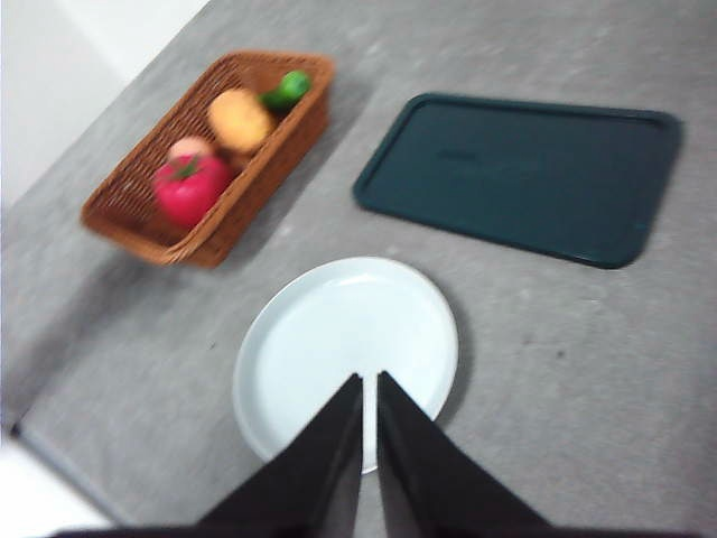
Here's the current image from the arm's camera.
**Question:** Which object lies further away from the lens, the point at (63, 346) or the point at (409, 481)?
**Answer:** The point at (63, 346).

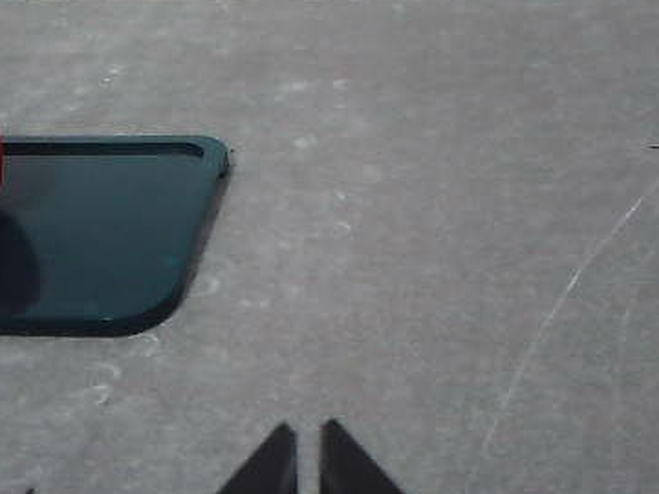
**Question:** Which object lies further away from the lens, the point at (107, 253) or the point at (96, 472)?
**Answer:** The point at (107, 253).

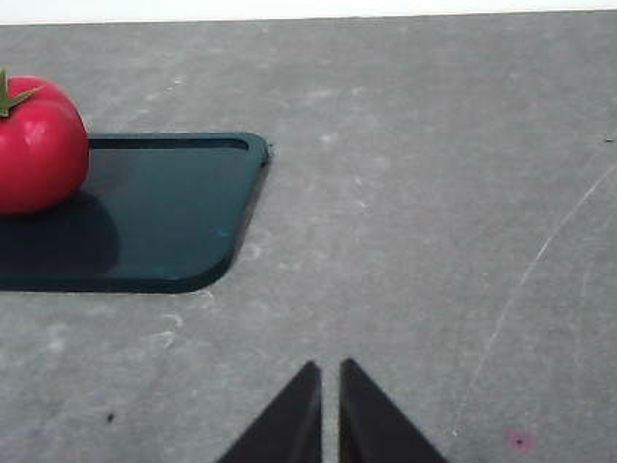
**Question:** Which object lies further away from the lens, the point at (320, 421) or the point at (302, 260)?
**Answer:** The point at (302, 260).

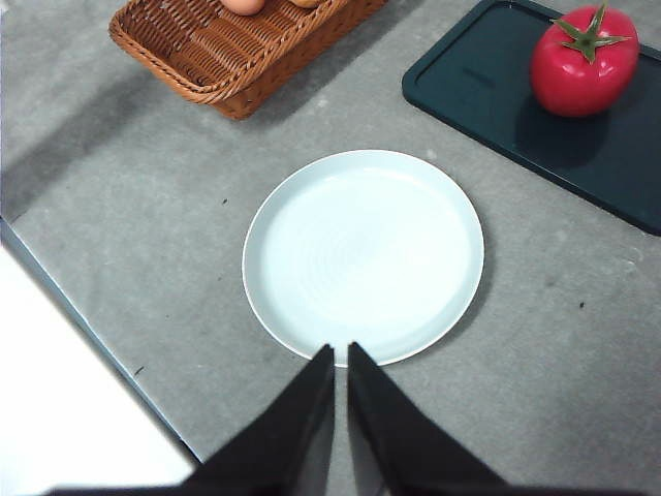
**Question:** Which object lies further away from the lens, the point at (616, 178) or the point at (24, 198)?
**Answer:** The point at (24, 198).

